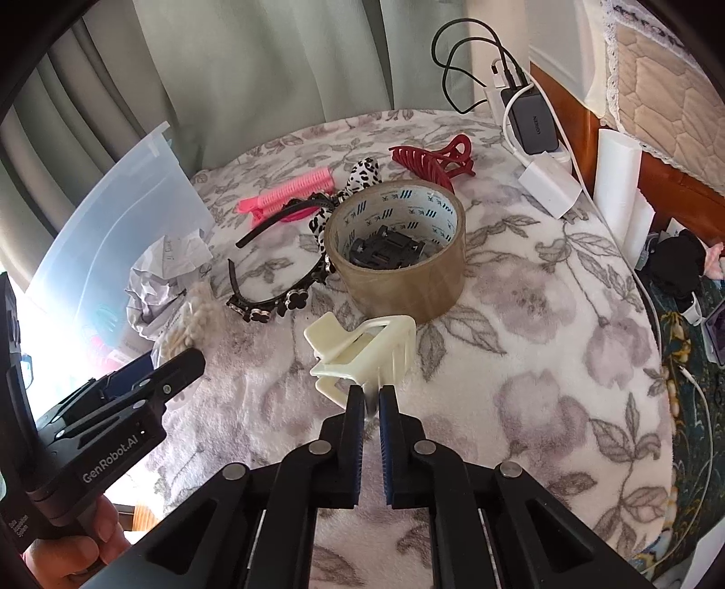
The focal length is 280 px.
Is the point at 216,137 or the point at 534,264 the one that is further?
the point at 216,137

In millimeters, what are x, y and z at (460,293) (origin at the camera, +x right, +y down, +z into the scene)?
(61, -17, 177)

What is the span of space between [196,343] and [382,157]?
0.926 ft

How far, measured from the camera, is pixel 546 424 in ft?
0.405

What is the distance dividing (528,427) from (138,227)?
370 millimetres

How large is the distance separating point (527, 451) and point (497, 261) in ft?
0.425

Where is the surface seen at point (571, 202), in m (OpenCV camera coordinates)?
(0.169, -0.097, 0.170)

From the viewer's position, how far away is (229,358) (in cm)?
20.2

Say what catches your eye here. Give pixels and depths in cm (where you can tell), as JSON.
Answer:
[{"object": "floral-cloth table", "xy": [543, 340], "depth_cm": 14.7}, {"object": "black headband", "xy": [271, 303], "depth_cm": 19.8}, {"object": "brown tape roll", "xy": [399, 244], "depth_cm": 17.5}, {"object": "white roll", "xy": [616, 181]}]

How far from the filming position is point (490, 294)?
172 mm

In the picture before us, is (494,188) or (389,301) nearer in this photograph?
(389,301)

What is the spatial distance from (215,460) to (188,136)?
1.836 feet

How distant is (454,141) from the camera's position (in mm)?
225

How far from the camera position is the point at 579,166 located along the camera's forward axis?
0.193m

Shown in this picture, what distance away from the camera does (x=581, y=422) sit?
0.382 ft

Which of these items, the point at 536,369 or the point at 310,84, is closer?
the point at 536,369

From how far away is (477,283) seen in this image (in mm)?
179

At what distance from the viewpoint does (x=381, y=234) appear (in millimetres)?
187
